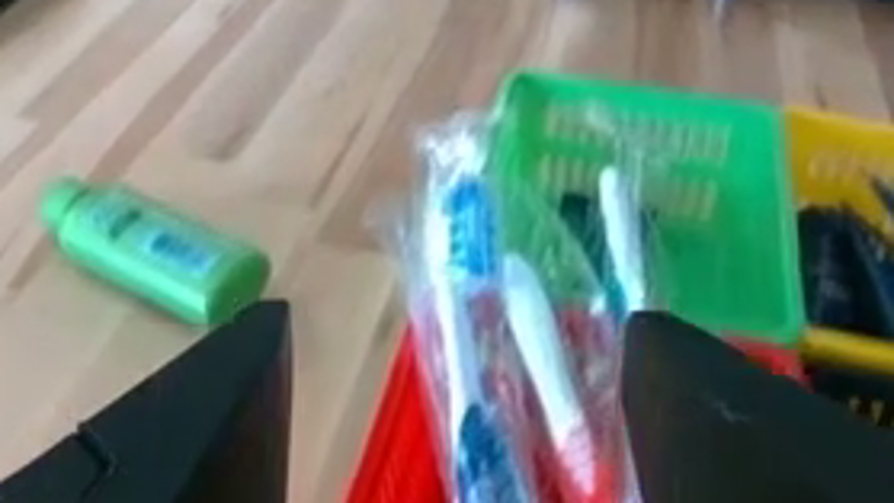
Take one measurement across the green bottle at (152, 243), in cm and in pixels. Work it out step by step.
Physical span ~ 3.3 cm
Opposite edges: (132, 289), (167, 210)
Apparent span = sqrt((167 - 132)**2 + (289 - 210)**2) = 86 px
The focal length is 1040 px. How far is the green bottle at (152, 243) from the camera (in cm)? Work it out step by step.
Distance = focal length * physical span / apparent span = 1040 * 3.3 / 86 = 39.9 cm
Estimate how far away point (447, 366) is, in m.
0.280
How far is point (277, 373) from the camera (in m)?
0.093
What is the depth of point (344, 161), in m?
0.490
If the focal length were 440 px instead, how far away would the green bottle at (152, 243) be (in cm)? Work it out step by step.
Distance = focal length * physical span / apparent span = 440 * 3.3 / 86 = 16.9 cm
